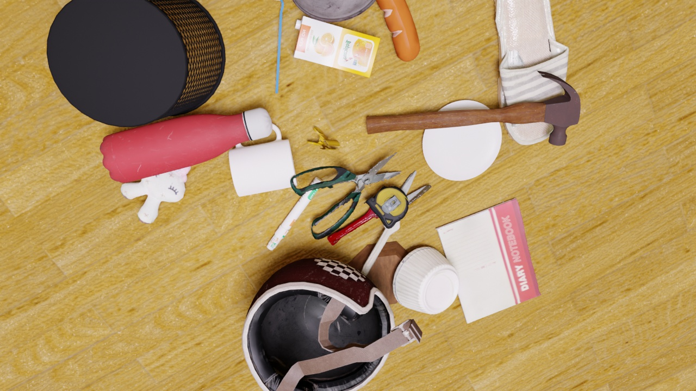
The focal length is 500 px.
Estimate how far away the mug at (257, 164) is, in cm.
77.0
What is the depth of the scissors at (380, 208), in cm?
84.4
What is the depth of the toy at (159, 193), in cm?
77.4
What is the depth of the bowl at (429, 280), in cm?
85.4
